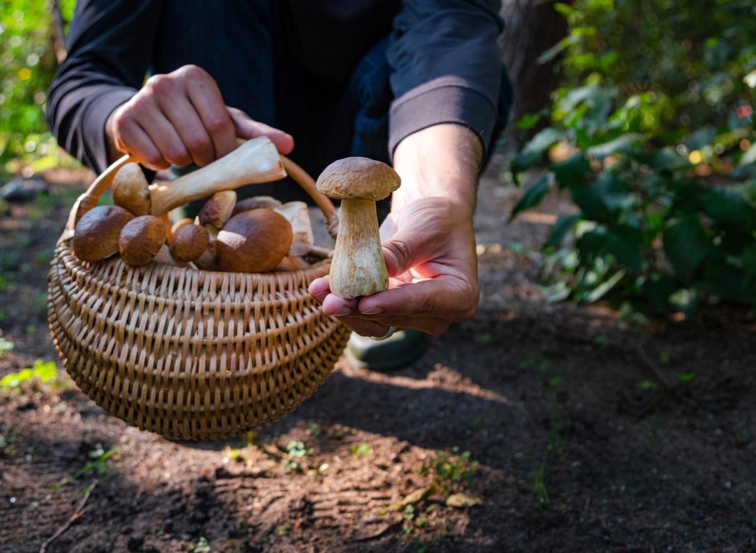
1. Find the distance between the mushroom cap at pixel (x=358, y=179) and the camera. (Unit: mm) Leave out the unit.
817
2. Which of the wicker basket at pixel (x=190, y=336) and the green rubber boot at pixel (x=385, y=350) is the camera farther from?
green rubber boot
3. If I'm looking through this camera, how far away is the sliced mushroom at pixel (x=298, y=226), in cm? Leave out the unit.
103.6
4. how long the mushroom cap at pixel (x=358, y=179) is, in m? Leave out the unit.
0.072
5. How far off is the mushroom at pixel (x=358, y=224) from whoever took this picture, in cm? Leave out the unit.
84.5
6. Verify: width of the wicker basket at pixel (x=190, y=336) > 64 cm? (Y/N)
N
